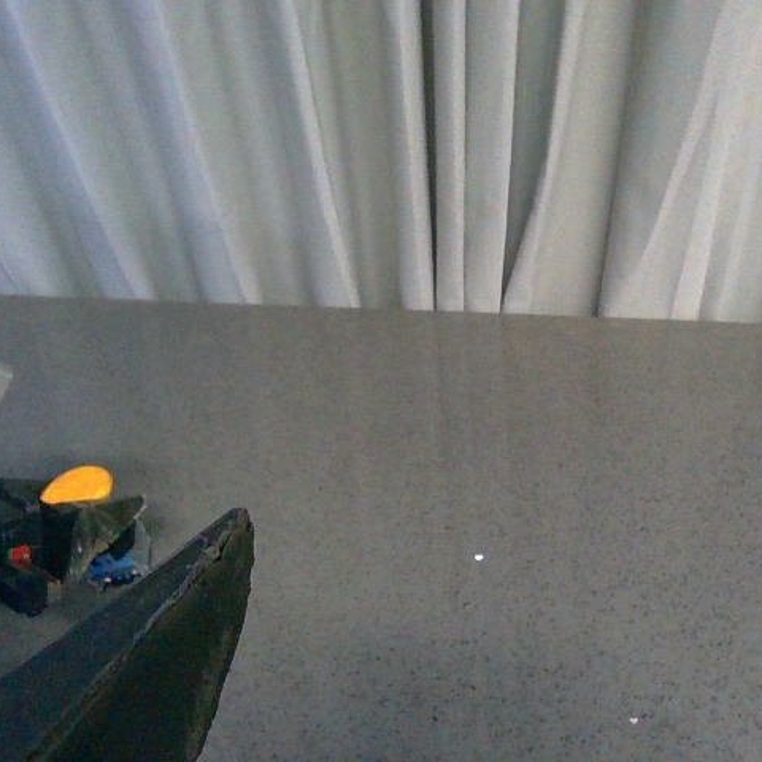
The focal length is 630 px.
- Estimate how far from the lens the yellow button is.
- 36.0 cm.
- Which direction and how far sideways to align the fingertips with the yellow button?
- 22.4 cm to the left.
